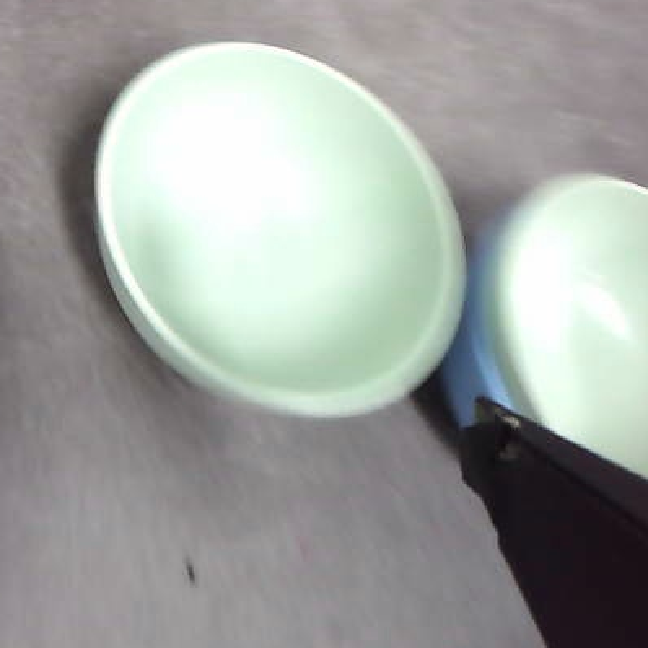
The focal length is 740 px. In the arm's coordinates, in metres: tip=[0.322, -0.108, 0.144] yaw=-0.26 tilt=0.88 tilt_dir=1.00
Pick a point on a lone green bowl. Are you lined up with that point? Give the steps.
Lone green bowl: at (282, 227)
Spot straight below the gripper: (82, 527)
Offset right in the picture ≈ 0.072 m
Offset up in the picture ≈ 0.121 m
Picture right, in the arm's axes = (cos(yaw), sin(yaw)) = (cos(-0.26), sin(-0.26)) = (0.966, -0.257)
Picture up, in the arm's axes = (-sin(yaw), cos(yaw)) = (0.257, 0.966)
Move = offset right × picture right + offset up × picture up = 0.072 × (0.966, -0.257) + 0.121 × (0.257, 0.966) = (0.101, 0.098) m
New position = tip + move = (0.322, -0.108) + (0.101, 0.098) = (0.423, -0.010) m
Distance to move = √(0.101² + 0.098²) = 0.141 m
Lined up (within 0.02 m)? 0.141 ≥ 0.02, so no
